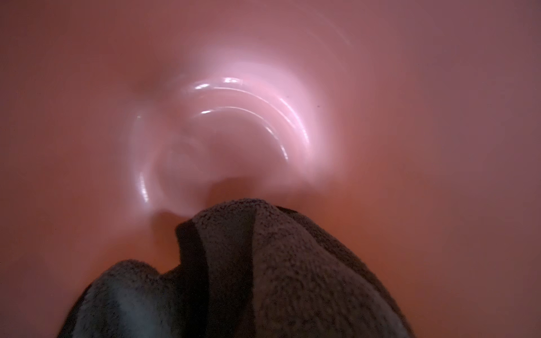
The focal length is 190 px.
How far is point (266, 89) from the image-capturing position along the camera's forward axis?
4.19 inches

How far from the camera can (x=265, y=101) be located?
0.361ft

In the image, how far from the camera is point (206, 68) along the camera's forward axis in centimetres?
9.6

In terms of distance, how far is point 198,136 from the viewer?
112 mm

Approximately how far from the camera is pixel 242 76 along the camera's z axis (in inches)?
4.00

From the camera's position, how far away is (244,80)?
10.3cm

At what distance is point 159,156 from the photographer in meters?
0.115

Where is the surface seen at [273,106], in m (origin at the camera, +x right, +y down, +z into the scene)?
(0.002, -0.034, 0.112)

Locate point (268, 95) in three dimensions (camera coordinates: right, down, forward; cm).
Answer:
(0.0, -3.9, 10.9)

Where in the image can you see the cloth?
(264, 278)

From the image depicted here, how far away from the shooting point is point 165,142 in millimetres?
113
